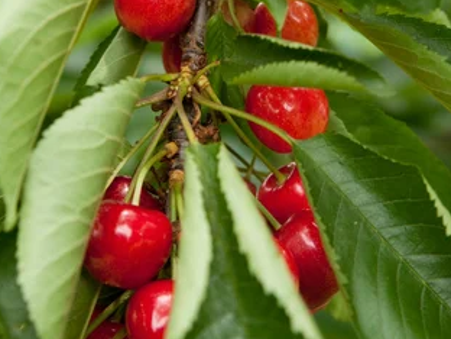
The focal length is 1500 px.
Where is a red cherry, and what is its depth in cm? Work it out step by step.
Pixel: (308, 258)
Endpoints: (294, 215), (324, 304)
Span in pixels = √((324 − 294)² + (304 − 215)²) = 94 px
Actual span ≈ 2.6 cm
Depth = focal length × actual span / span in pixels = 1500 × 2.6 / 94 = 41.5 cm
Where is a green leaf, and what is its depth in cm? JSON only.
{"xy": [48, 16], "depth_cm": 37.5}
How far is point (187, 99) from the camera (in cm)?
43.1
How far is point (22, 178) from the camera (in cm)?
36.6
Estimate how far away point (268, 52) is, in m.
0.404
